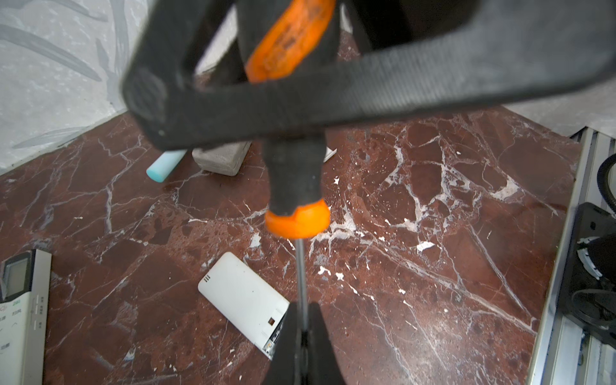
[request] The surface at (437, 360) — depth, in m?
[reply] About 0.25 metres.
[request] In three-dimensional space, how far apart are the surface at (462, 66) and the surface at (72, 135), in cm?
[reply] Looks like 57 centimetres.
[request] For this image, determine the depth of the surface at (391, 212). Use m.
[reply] Somewhere near 0.34 metres.
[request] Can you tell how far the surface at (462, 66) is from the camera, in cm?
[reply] Estimated at 3 centimetres.
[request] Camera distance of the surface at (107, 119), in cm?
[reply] The camera is 43 centimetres from the surface at (107, 119).
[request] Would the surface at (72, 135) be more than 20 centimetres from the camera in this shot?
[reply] Yep
